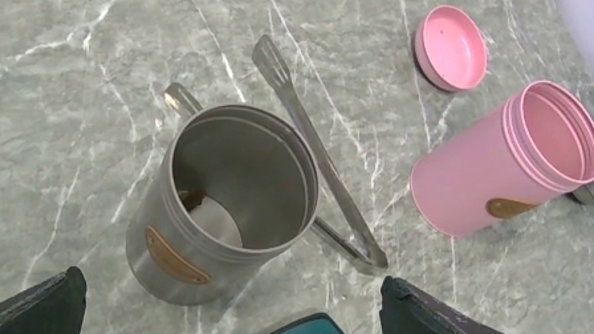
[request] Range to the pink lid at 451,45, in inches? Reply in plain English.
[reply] From where the picture was taken, the pink lid at 451,45 is about 27.1 in away.
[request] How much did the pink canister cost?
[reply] The photo doesn't show what it cost, so I can't tell.
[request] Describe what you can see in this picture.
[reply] An open grey canister and an open pink one, each with a brown patch on its side, are on a grey marbled surface with a pair of metal tongs and a small round pink lid, while dark gripper fingers show at the bottom edge.
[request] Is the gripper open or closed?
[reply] It's open.
